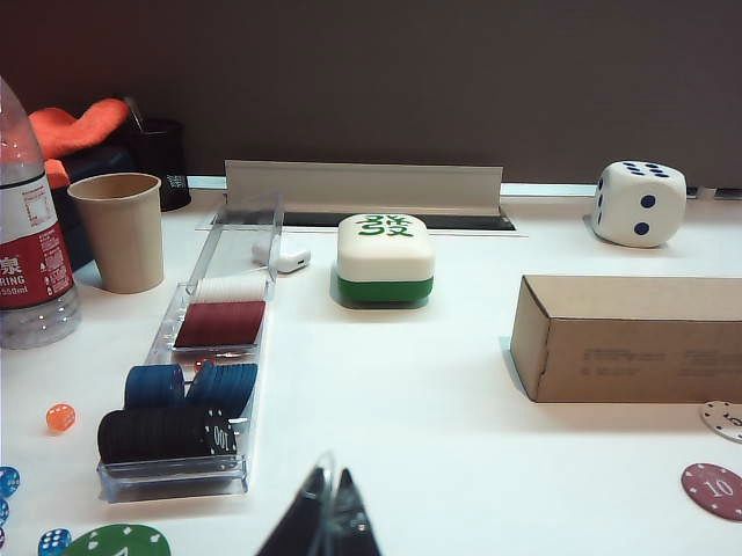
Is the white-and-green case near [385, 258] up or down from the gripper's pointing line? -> Move down.
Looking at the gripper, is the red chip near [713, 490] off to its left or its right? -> Right for the red chip near [713, 490].
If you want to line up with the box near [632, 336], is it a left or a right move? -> Looks like right.
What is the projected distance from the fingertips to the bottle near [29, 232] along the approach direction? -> About 0.273 meters.
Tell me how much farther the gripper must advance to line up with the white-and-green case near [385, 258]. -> Approx. 0.335 meters.
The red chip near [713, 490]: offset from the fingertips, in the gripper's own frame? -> In the gripper's frame, the offset from the fingertips to the red chip near [713, 490] is 0.197 meters right, 0.171 meters down and 0.141 meters forward.
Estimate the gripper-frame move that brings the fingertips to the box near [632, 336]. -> The hand-frame displacement from the fingertips to the box near [632, 336] is 0.170 meters right, 0.119 meters down and 0.219 meters forward.
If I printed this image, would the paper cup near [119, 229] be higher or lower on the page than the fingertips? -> In the image, the paper cup near [119, 229] appears higher than the fingertips.
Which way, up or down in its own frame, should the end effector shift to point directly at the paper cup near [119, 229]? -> To aim directly at the paper cup near [119, 229], the end effector must shift, in its own frame, down.
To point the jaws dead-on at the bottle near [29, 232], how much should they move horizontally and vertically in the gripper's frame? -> To center the bottle near [29, 232] on the tool axis, the gripper moves 0.240 meters left and 0.071 meters down.
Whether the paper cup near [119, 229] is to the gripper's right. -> no
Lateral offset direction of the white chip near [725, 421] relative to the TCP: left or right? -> I'd say right.
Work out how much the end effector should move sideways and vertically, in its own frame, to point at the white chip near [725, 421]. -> Move the gripper 0.237 meters right and 0.174 meters down.
